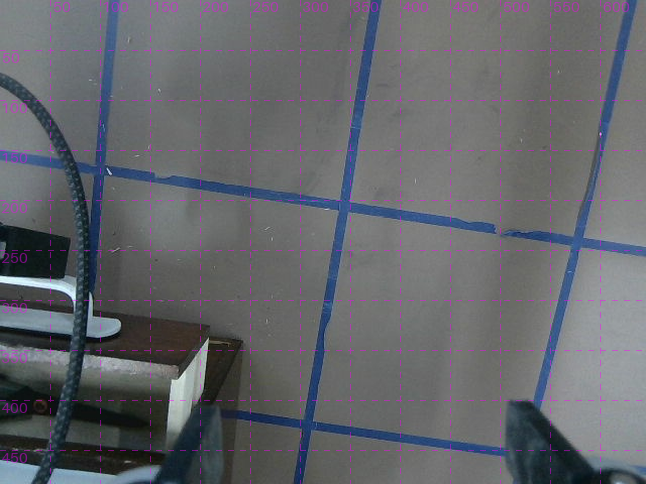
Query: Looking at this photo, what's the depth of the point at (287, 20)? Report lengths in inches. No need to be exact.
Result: approx. 17 inches
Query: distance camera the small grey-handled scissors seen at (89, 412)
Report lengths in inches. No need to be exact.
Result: approx. 14 inches
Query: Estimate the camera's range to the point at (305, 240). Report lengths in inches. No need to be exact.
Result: approx. 19 inches
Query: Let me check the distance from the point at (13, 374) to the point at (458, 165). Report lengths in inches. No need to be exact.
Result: approx. 17 inches
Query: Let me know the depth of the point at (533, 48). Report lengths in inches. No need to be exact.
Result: approx. 17 inches
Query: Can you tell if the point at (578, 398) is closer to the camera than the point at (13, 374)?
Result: no
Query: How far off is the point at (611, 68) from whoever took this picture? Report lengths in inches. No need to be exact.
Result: approx. 17 inches
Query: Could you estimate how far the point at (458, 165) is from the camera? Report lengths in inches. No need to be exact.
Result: approx. 18 inches
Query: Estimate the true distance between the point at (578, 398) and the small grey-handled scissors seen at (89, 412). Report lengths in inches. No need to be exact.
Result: approx. 19 inches
